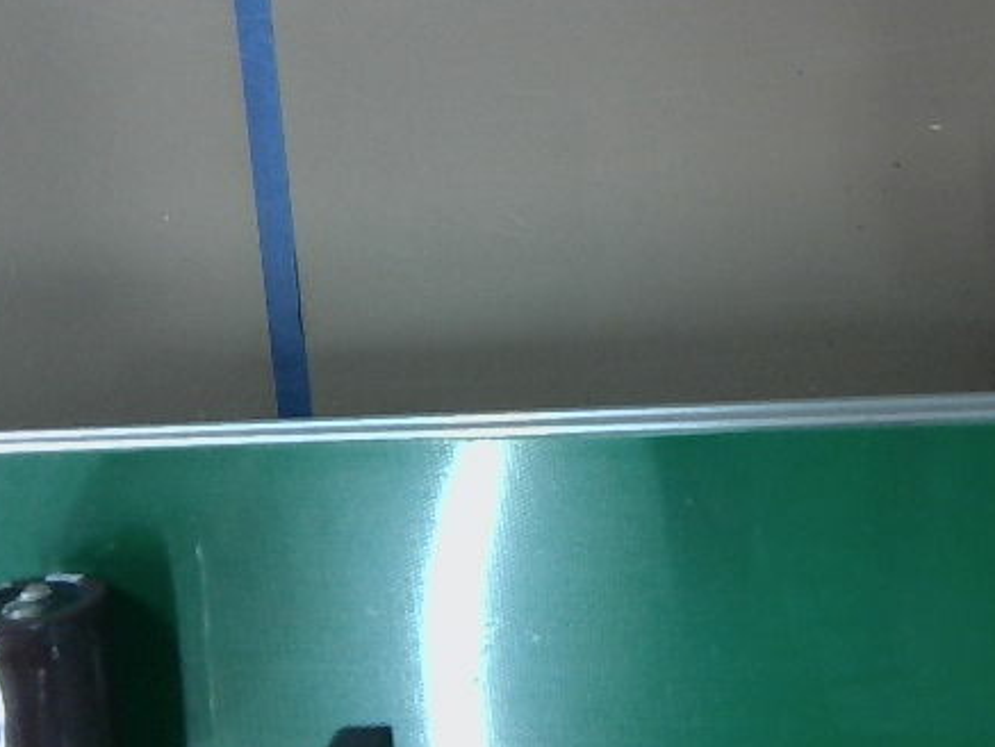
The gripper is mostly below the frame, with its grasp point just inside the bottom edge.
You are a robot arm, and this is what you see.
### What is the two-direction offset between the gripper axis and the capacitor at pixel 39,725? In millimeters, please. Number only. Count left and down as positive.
[+133, +22]

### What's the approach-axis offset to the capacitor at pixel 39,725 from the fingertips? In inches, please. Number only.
2.1

